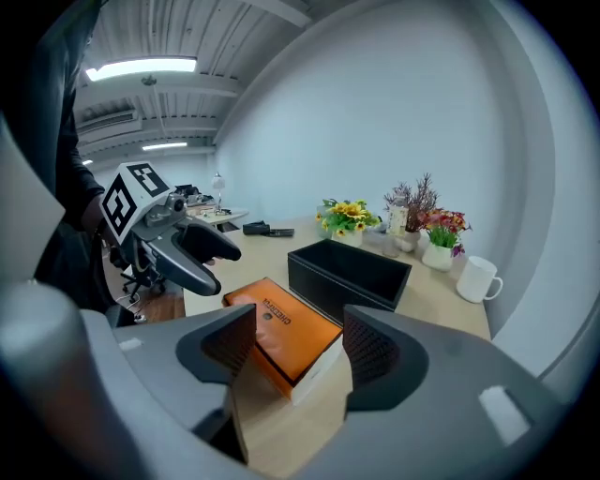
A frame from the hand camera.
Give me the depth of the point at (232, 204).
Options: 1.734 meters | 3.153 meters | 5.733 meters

3.153 meters

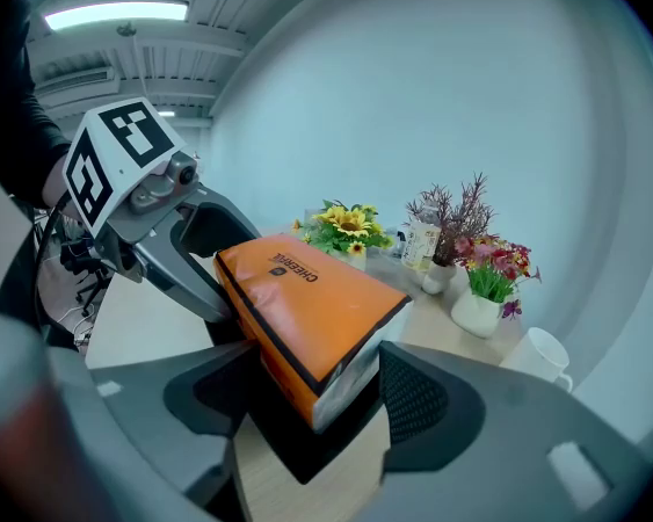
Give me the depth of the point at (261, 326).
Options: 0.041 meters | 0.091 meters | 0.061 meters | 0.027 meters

0.091 meters

